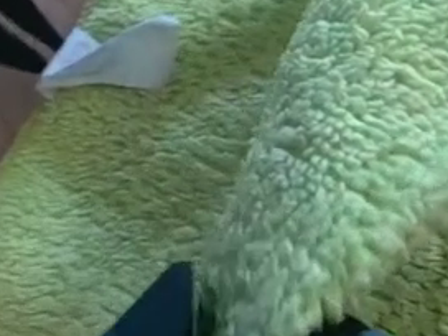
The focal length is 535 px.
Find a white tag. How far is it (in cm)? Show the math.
Location: (117, 53)
Opposite edges: (53, 58), (176, 50)
Apparent span = sqrt((176 - 53)^2 + (58 - 50)^2) = 123 px
Actual span: about 3.6 cm
Distance from the camera = focal length * actual span / apparent span = 535 * 3.6 / 123 = 15.7 cm
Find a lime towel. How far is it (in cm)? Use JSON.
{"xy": [297, 247], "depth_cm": 8.2}
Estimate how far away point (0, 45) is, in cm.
14.8
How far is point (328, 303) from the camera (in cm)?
7.8
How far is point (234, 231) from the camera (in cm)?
9.5
